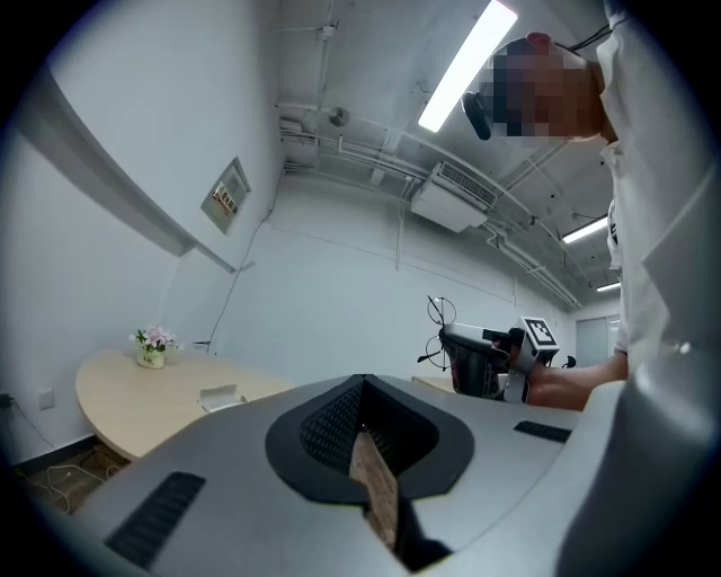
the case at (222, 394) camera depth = 0.48 meters
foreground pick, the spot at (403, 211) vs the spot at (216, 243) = the spot at (216, 243)
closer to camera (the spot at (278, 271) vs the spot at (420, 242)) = the spot at (278, 271)
